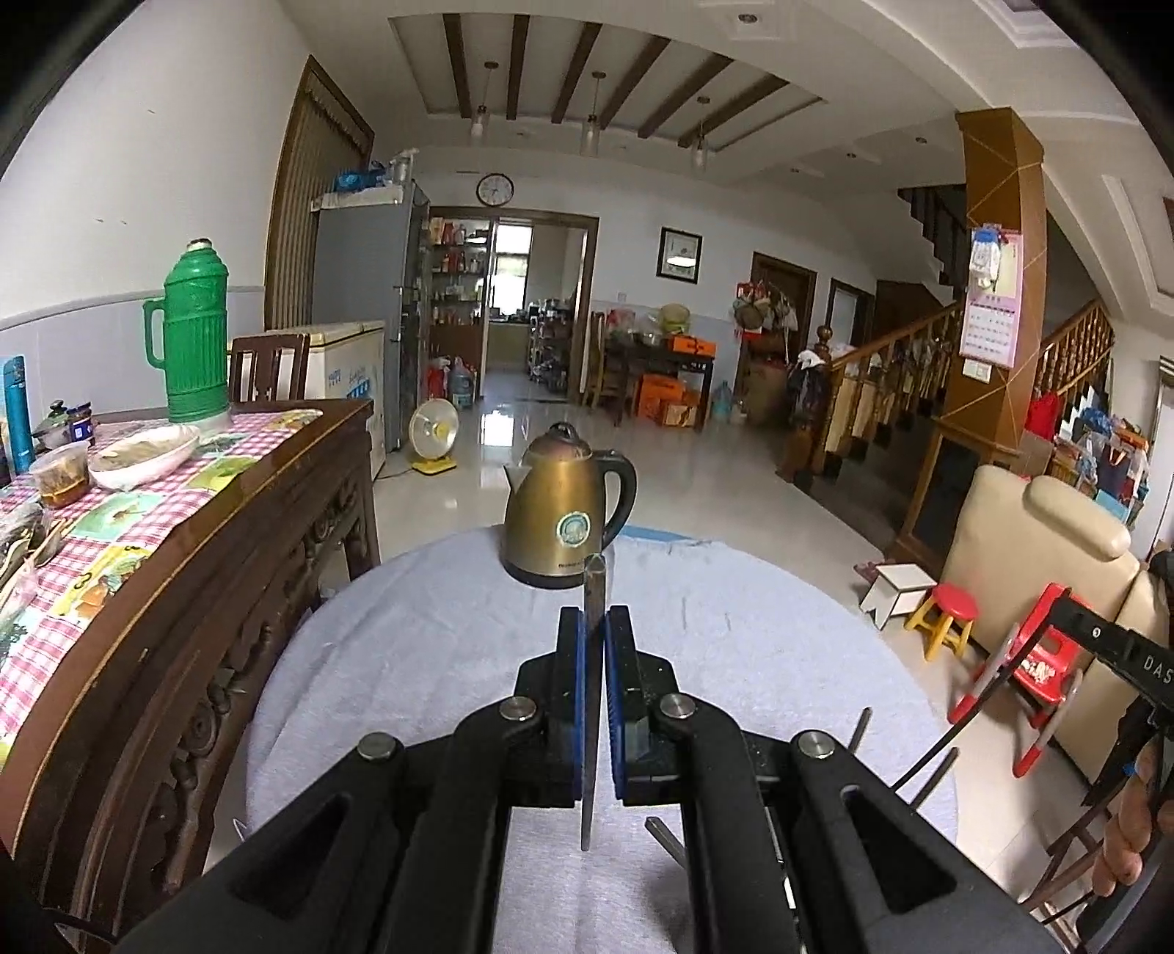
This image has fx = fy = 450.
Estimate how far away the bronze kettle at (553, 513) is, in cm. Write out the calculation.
Real size ≈ 22.6 cm
Opposite edges: (516, 578), (591, 449)
Apparent size = √((591 − 516)² + (578 − 449)²) = 149 px
Distance from the camera = focal length × real size ÷ apparent size = 450 × 22.6 ÷ 149 = 68.3 cm
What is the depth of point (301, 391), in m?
1.069
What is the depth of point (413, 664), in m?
0.486
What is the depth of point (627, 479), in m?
0.725
